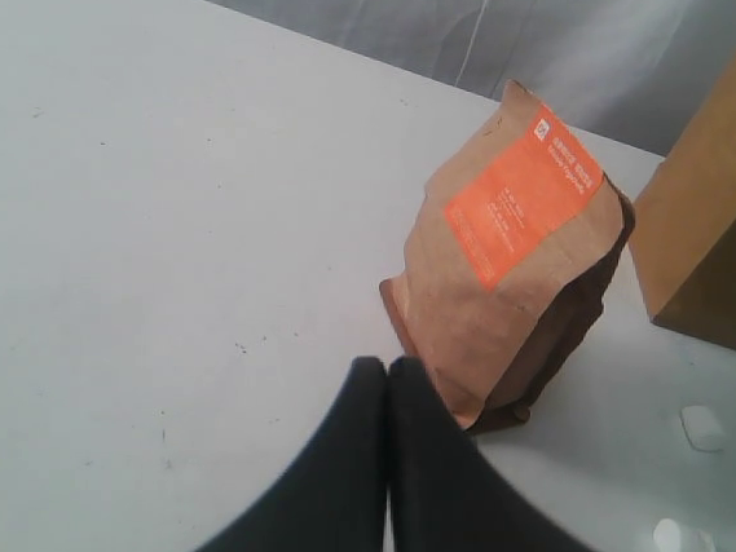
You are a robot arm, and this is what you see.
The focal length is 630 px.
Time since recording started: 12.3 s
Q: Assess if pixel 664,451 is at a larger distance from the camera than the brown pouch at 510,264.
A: Yes
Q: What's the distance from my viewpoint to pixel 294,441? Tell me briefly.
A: Maybe 35.2 centimeters.
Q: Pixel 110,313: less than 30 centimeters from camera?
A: No
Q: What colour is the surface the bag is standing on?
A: White or light grey.
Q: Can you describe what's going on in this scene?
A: A crumpled paper bag with a printed label stands on a pale, speckled surface. Part of a box-like object shows at the right edge, with a couple of little pale items below it. A dark, pointed shape reaches up from the bottom of the view.
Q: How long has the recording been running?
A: The recording has been running for 12.3 seconds.
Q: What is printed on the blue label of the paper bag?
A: The label is orange, with pale printed text.
